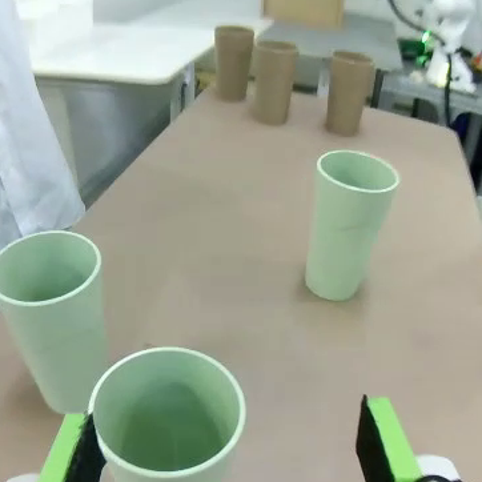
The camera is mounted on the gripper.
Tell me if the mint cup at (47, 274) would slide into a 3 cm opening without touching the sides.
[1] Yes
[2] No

[2] No

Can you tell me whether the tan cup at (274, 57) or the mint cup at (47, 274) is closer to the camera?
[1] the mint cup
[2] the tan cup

[1] the mint cup

